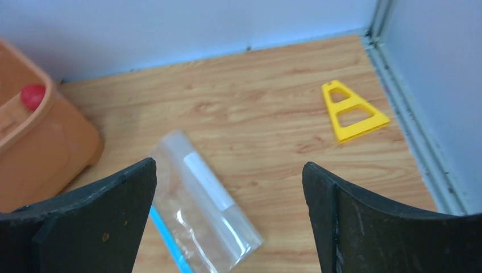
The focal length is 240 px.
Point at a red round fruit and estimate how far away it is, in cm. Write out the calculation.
Location: (32, 94)
Endpoints: (25, 107), (37, 84)
Span in the image = √((37 - 25)² + (107 - 84)²) = 26 px
Physical span ≈ 5.7 cm
Depth = focal length · physical span / span in the image = 240 · 5.7 / 26 = 52.6 cm
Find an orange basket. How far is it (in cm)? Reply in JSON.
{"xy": [50, 142], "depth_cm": 39.4}
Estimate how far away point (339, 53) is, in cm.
54.0
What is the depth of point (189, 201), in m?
0.421
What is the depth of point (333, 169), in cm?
40.6
